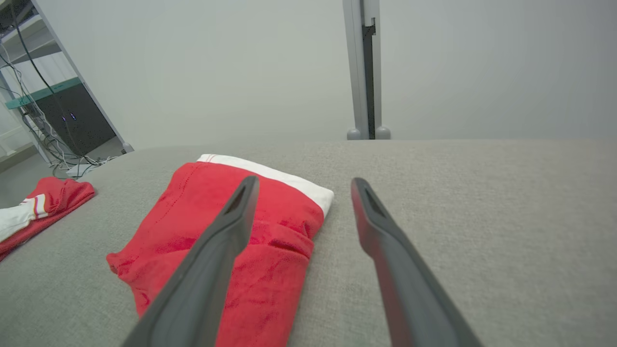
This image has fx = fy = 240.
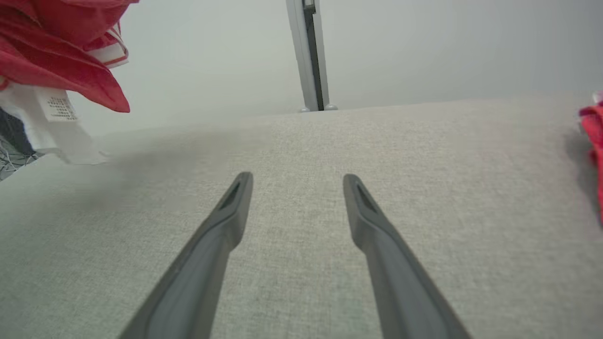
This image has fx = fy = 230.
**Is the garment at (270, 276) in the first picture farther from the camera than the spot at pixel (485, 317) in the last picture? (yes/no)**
Yes.

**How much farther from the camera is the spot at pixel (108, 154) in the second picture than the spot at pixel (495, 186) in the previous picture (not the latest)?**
14.4 cm.

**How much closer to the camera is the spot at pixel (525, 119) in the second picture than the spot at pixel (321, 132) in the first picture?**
45.7 cm.

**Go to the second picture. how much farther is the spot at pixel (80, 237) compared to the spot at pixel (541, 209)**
Approx. 6.3 cm.

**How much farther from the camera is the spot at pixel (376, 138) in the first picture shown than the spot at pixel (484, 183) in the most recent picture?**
47.8 cm.

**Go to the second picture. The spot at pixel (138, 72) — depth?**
Approx. 68.7 cm.

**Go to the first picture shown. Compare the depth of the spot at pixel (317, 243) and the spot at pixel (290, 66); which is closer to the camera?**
The spot at pixel (317, 243).

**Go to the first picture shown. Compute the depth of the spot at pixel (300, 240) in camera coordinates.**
Approx. 17.6 cm.

